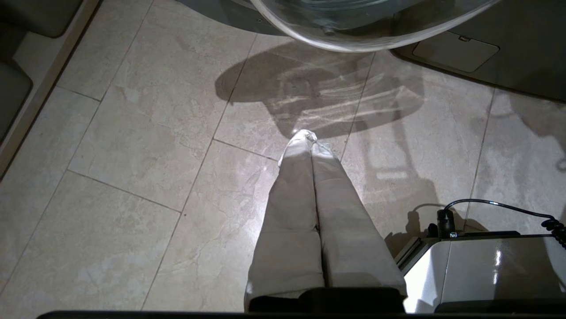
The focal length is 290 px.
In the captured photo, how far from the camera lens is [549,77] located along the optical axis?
2.190 feet

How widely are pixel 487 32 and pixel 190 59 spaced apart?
2.345 ft

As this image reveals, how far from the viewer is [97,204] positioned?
2.353 feet

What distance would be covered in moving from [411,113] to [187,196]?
61.7cm

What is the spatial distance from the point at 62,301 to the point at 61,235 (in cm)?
15.3

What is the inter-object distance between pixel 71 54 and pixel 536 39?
1134mm

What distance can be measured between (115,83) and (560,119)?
1182 millimetres

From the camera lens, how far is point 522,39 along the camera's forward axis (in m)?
0.595

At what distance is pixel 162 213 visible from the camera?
0.709m

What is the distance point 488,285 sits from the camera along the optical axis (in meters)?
0.429

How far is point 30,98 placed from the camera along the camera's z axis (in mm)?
736

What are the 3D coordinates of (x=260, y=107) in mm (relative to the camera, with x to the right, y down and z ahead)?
(-55, -143, 763)

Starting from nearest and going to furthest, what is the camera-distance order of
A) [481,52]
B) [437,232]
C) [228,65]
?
1. [437,232]
2. [481,52]
3. [228,65]

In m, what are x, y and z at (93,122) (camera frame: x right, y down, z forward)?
(-0.498, -0.102, 0.762)

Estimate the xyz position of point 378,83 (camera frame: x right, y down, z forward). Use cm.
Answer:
(26.3, -21.0, 77.2)

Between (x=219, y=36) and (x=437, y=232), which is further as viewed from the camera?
(x=219, y=36)

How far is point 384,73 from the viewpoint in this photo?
30.64 inches

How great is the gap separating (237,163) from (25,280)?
0.572 meters

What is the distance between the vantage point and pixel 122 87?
30.76 inches

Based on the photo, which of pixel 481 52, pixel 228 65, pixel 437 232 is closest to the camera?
pixel 437 232

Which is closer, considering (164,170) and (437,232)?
(437,232)

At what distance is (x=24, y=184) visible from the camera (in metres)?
0.732
